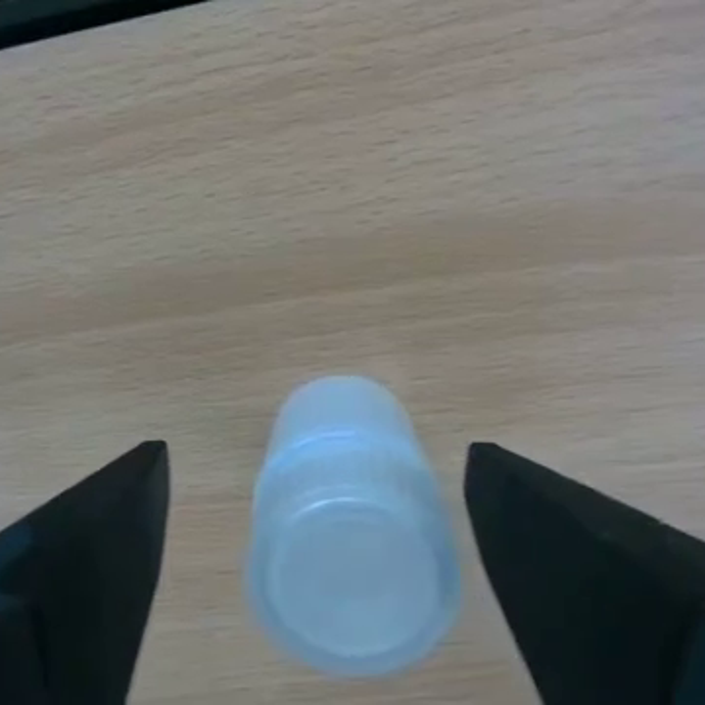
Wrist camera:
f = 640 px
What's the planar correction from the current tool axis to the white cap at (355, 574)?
3 mm to the right and 4 mm down, then it's aligned.
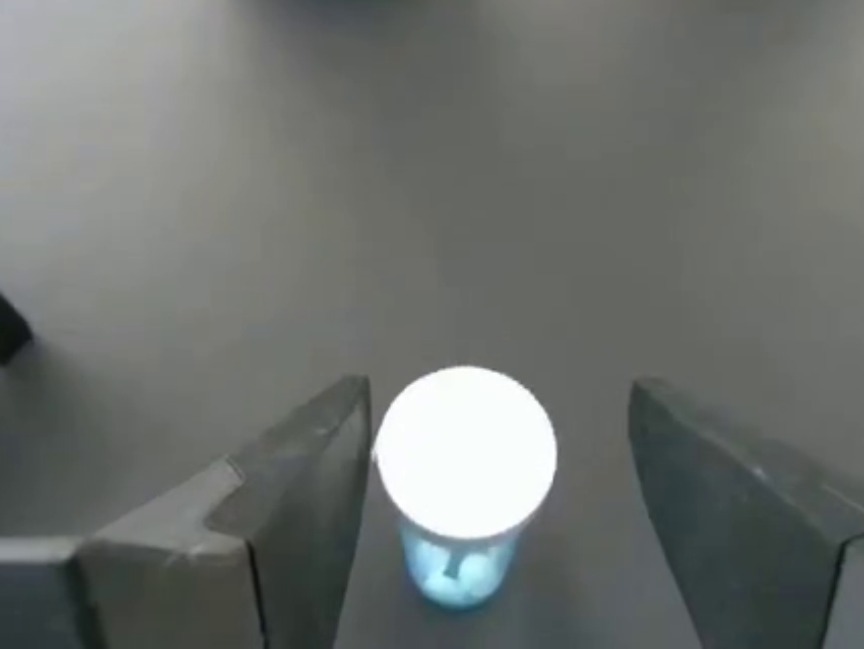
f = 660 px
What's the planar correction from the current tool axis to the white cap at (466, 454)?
6 mm to the left and 4 mm down, then it's aligned.
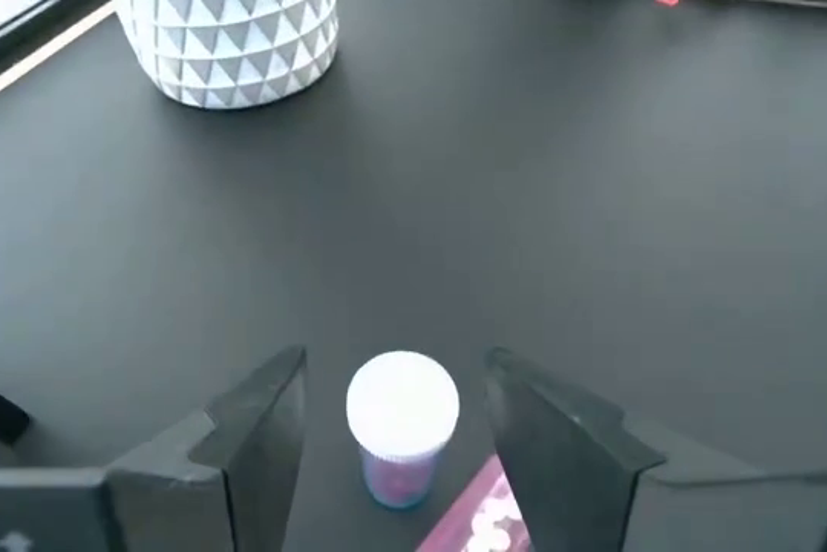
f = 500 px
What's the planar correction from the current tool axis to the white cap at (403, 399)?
2 mm to the right and 11 mm down, then it's aligned.
